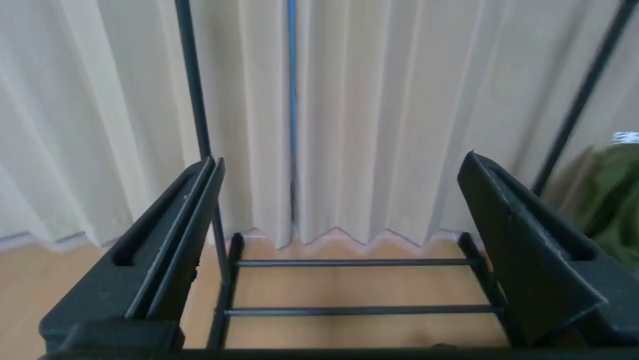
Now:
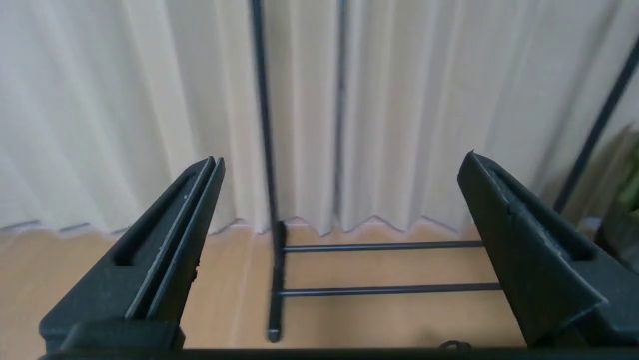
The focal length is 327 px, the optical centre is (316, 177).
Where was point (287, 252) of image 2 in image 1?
[240, 267]
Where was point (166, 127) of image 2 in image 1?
[109, 132]
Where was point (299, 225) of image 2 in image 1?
[256, 237]
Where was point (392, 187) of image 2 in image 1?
[353, 199]
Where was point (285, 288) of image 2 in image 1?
[233, 307]
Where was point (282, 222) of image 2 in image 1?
[239, 233]
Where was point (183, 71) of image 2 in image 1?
[120, 73]
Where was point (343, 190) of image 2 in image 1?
[301, 202]
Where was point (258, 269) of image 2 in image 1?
[207, 284]
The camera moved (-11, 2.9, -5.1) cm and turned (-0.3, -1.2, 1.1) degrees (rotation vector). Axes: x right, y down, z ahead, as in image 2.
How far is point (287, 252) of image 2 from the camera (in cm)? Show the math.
In image 1: (240, 267)
Lens distortion: small
Corrected for the turn = (240, 267) rotated by (0.3, 1.2, -1.1) degrees = (249, 266)
Shift in x = 249 - 287 = -38 px
Pixels from centre = 249 - 316 = -67 px
Depth = (focal length · move right - pixels from centre · move ahead) / shift = (327 · (-11) - (-67) · (-5.1)) / (-38) = (-3597 - 341.7) / (-38) = -3938.7 / (-38) = 103.6 cm
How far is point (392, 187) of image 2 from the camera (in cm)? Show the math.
In image 1: (353, 199)
Lens distortion: small
Corrected for the turn = (353, 199) rotated by (0.3, 1.2, -1.1) degrees = (360, 197)
Shift in x = 360 - 392 = -32 px
Pixels from centre = 360 - 316 = 44 px
Depth = (focal length · move right - pixels from centre · move ahead) / shift = (327 · (-11) - 44 · (-5.1)) / (-32) = (-3597 - (-224.4)) / (-32) = -3372.6 / (-32) = 105.4 cm
